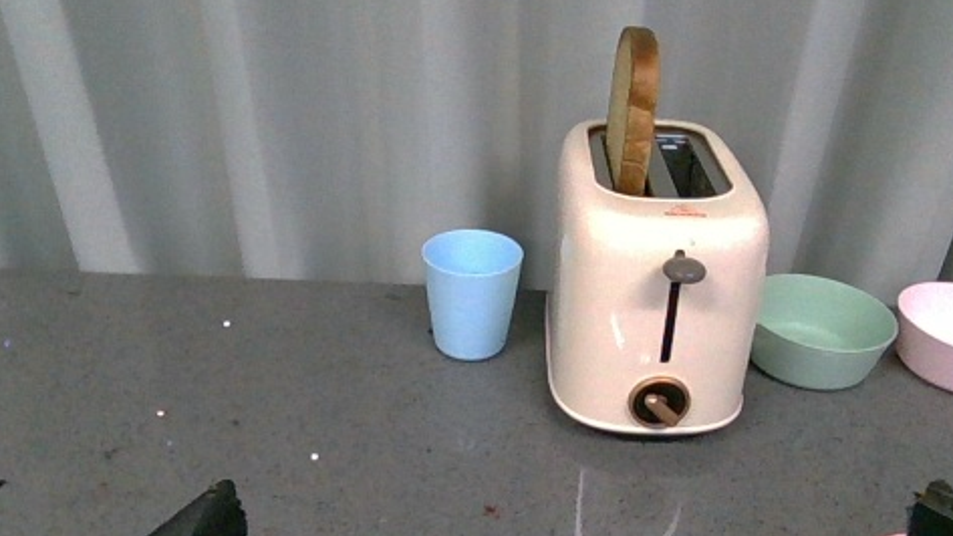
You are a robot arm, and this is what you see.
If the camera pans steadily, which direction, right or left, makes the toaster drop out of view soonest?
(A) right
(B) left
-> (B) left
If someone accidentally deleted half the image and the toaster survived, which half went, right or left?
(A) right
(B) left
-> (B) left
